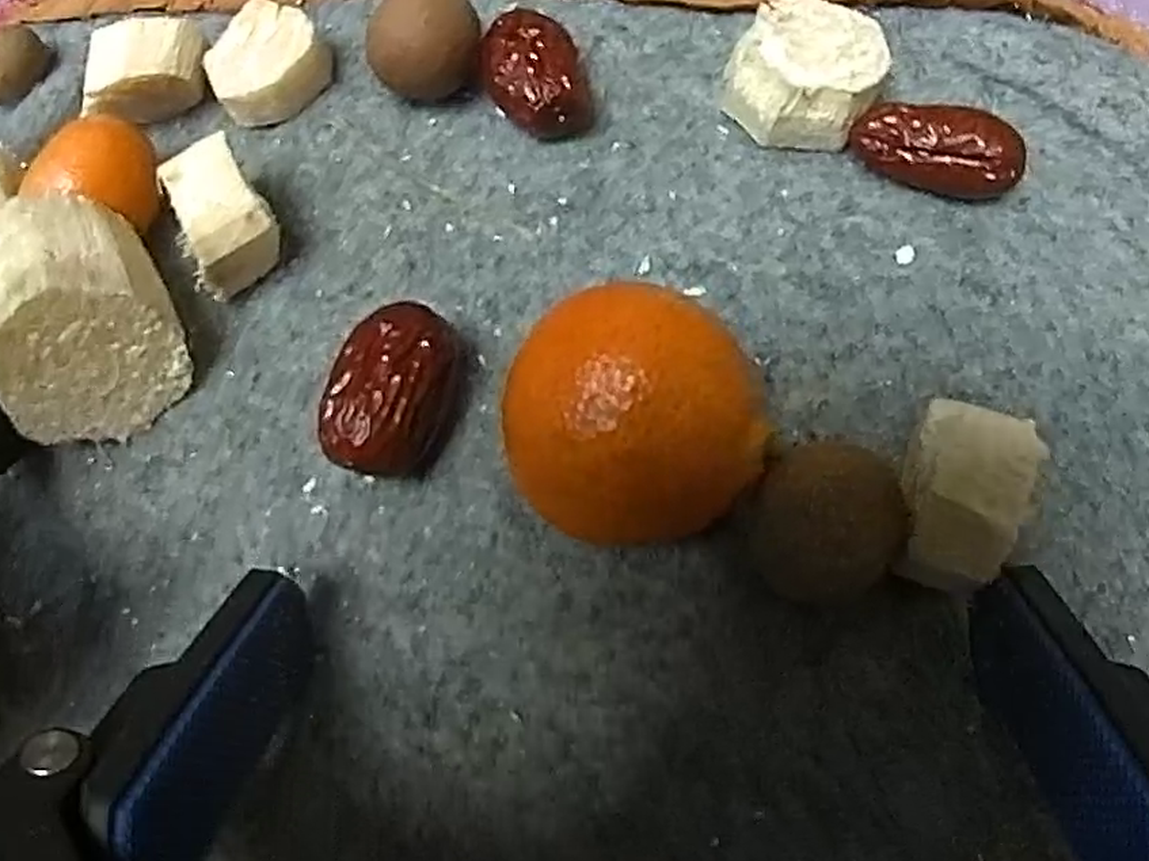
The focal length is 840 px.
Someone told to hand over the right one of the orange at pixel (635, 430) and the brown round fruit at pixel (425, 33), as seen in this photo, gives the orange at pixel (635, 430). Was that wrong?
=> No
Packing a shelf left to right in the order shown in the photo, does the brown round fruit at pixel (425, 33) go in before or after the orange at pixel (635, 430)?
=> Before
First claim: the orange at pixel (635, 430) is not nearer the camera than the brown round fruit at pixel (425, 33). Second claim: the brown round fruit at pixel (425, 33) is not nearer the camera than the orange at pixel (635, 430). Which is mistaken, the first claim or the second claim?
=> The first claim
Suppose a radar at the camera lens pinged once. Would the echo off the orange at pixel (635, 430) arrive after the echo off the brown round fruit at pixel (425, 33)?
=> No
